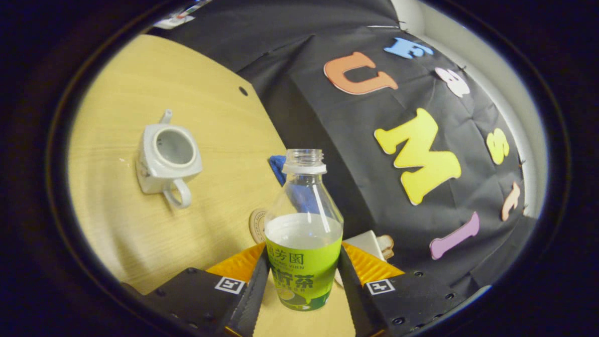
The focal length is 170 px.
1. depth from camera for the surface at x=283, y=229
(Unit: centimetres)
About 10.3 cm from the camera.
2. Looking at this photo, would you say the surface at x=335, y=230 is nearer to the camera than the surface at x=237, y=190? Write 1 for yes and 0 for no.
1
3. Distance of the surface at x=262, y=144 from the lens (centimetres)?
Estimated at 50.4 cm.
